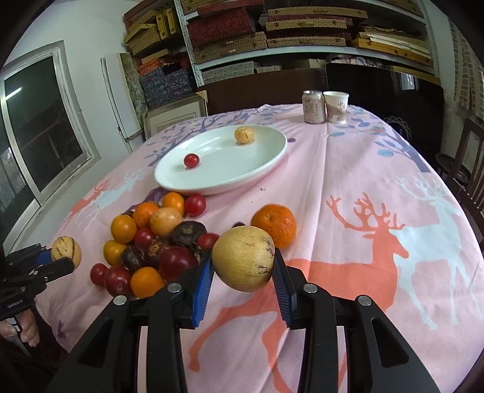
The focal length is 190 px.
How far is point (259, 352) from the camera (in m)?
0.11
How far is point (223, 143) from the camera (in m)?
0.42
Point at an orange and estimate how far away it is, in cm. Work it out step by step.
Position in the image: (276, 220)
Endpoints: (260, 208), (294, 238)
Span in the image = sqrt((294 - 260)^2 + (238 - 208)^2) = 45 px
True span ≈ 4.3 cm
Distance from the camera = focal length * true span / span in the image = 190 * 4.3 / 45 = 18.2 cm
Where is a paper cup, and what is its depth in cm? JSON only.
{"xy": [336, 100], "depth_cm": 38.4}
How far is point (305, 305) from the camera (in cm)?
7.1
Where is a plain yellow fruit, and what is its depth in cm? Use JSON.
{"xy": [242, 254], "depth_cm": 9.9}
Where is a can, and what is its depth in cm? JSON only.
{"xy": [313, 99], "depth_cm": 41.2}
